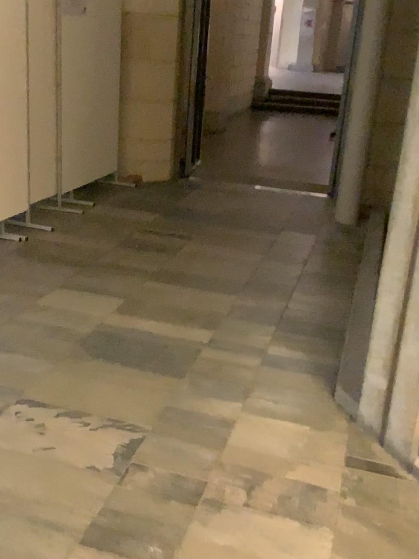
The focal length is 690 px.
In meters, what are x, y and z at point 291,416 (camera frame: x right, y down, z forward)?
(0.35, 0.58, 2.98)

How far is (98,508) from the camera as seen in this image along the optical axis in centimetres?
231

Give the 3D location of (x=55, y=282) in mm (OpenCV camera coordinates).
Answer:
(-950, 16, 4220)

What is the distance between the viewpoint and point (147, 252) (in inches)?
191

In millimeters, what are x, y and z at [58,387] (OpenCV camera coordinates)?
(-665, 474, 3033)

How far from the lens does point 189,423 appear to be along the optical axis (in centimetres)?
286

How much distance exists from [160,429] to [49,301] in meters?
1.42

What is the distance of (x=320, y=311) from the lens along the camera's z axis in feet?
13.5

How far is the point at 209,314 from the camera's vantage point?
12.9ft

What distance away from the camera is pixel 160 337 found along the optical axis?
359 centimetres

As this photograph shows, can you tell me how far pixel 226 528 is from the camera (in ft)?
7.50

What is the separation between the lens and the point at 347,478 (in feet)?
8.48

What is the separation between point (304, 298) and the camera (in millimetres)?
4280
